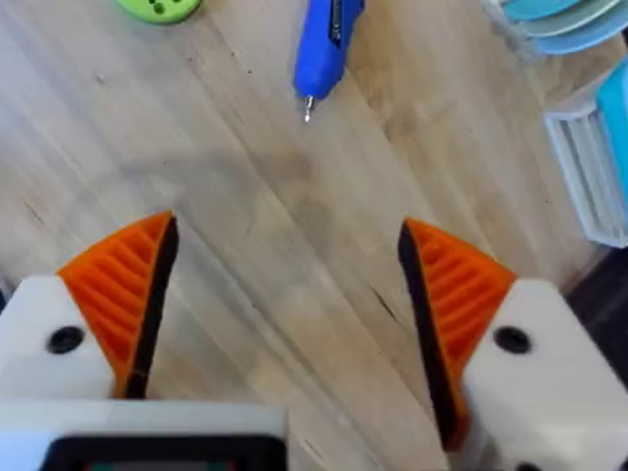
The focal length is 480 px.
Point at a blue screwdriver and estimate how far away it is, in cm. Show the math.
Location: (313, 59)
Edges: (299, 53), (345, 63)
Span in pixels = sqrt((345 - 299)**2 + (63 - 53)**2) = 47 px
Actual span ~ 4.4 cm
Distance = focal length * actual span / span in pixels = 480 * 4.4 / 47 = 44.9 cm
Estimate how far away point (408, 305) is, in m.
0.570
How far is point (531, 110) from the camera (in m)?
0.560
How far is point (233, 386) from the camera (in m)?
0.535
